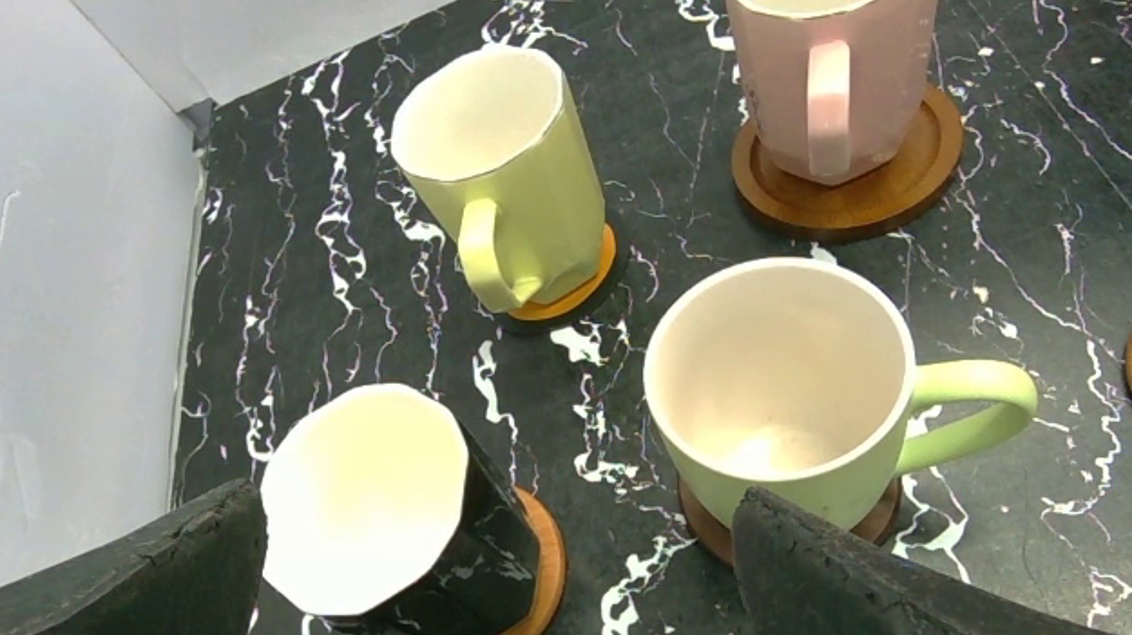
Seen in the photo, is the green cup @ (786, 388) positioned left or right of the coaster @ (549, 572)?
right
The green cup @ (786, 388) stays where it is. Does the yellow-green cup @ (502, 169) need to move up or down in the image to get there?
down
is the yellow-green cup @ (502, 169) too wide for a gripper opening of 0.032 m? Answer yes or no.
yes
In the picture, would the pink cup @ (828, 62) be moved right or left to get to the dark cup @ (383, 503)?
left
